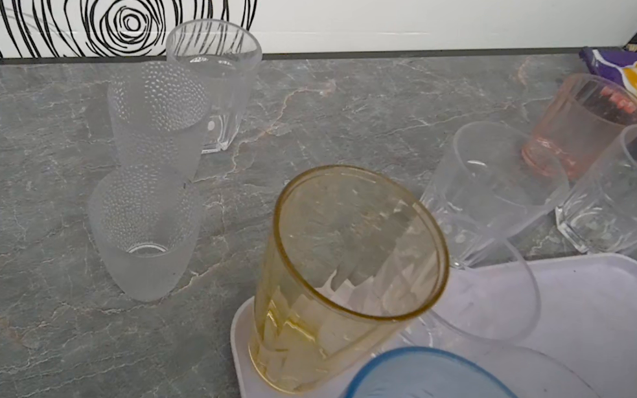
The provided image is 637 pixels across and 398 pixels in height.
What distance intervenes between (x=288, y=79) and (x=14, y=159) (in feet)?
1.02

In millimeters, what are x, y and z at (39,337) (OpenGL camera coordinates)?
(-193, -91, -265)

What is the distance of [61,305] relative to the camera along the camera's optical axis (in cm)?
28.2

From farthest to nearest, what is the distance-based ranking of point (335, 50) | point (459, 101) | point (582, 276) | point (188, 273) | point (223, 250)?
point (335, 50) > point (459, 101) > point (582, 276) > point (223, 250) > point (188, 273)

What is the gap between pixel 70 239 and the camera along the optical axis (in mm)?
315

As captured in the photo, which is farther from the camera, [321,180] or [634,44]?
[634,44]

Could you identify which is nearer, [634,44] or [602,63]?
[602,63]

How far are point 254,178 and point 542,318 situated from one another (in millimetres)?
259

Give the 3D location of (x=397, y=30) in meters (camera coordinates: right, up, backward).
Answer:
(0.096, 0.212, -0.636)

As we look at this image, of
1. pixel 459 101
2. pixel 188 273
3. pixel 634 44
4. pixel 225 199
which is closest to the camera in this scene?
pixel 188 273

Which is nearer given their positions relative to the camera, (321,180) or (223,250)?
(321,180)

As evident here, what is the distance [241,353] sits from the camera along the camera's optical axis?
0.991 feet

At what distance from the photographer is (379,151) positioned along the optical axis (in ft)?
1.60

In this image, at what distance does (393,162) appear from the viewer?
0.48m

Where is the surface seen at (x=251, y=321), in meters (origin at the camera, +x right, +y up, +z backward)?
(-0.051, -0.084, -0.316)

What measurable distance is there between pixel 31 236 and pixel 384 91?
0.42 metres

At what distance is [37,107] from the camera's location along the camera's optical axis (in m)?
0.38

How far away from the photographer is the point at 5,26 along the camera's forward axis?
423 mm

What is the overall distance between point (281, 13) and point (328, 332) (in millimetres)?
446

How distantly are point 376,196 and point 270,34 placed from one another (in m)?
0.39

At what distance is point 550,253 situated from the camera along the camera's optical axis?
1.525 ft

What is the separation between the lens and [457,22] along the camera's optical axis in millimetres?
664

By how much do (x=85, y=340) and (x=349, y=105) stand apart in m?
0.37
